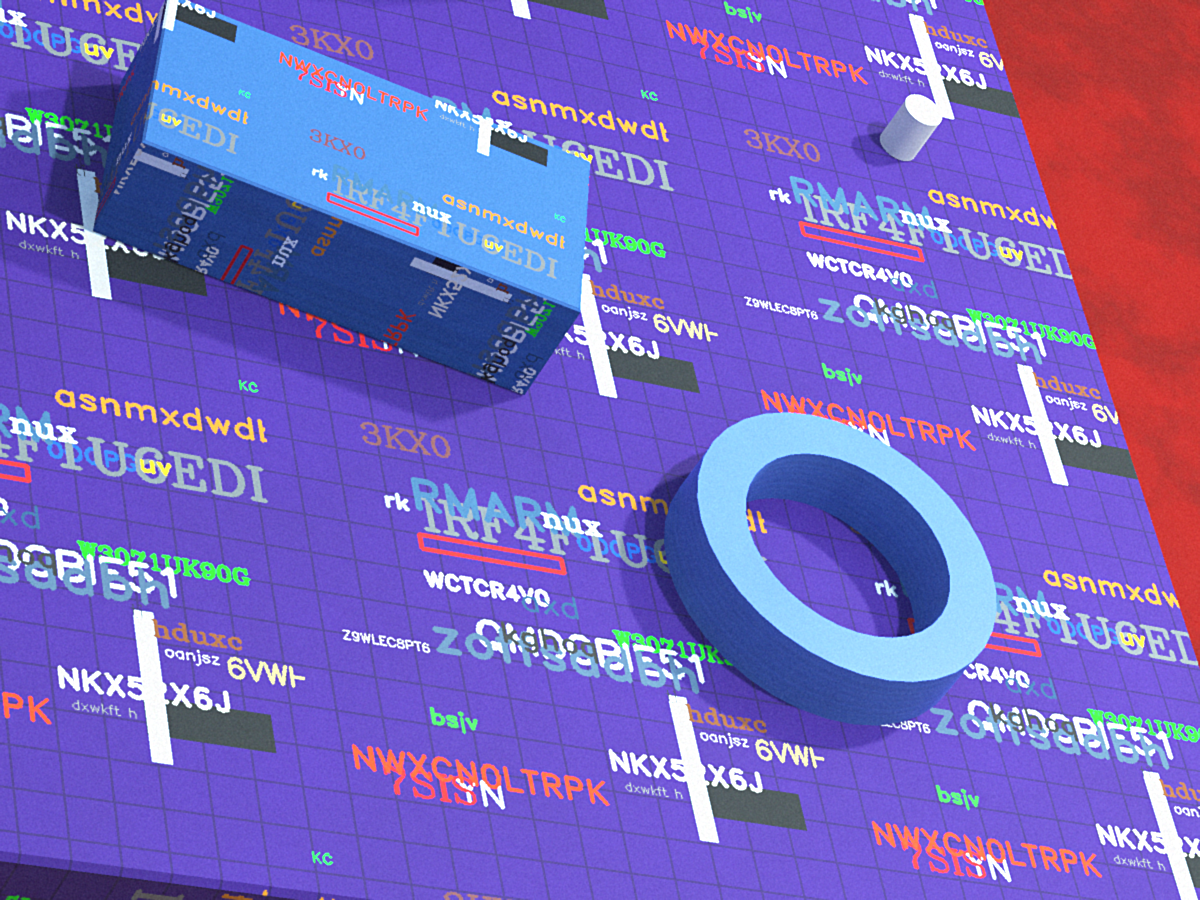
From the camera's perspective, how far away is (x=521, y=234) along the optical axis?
1372 millimetres

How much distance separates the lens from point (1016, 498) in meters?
1.472

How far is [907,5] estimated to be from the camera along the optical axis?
163.8 cm

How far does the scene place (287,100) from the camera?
136.2 centimetres

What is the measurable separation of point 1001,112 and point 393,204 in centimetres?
35.1

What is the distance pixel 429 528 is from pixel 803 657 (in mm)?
125

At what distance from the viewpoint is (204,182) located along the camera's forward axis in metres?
1.329

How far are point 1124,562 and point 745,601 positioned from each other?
0.640 feet

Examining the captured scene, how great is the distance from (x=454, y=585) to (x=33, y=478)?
139mm

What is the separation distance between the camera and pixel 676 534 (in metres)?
1.367

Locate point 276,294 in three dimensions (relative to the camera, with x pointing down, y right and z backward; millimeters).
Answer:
(-50, -104, -1361)

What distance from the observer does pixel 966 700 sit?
54.79 inches

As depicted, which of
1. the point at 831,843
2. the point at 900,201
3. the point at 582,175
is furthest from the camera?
the point at 900,201

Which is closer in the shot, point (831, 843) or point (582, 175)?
point (831, 843)

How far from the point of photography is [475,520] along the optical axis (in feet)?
4.398

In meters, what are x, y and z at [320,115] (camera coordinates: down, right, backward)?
(-0.108, -0.090, -1.365)

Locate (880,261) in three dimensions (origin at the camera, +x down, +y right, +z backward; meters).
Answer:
(-0.068, 0.101, -1.525)

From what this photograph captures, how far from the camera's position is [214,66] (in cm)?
135.6

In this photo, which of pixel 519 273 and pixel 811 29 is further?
pixel 811 29

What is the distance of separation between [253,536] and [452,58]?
0.262 meters

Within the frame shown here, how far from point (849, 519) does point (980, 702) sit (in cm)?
7.8

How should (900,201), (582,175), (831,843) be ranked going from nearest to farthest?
(831,843)
(582,175)
(900,201)
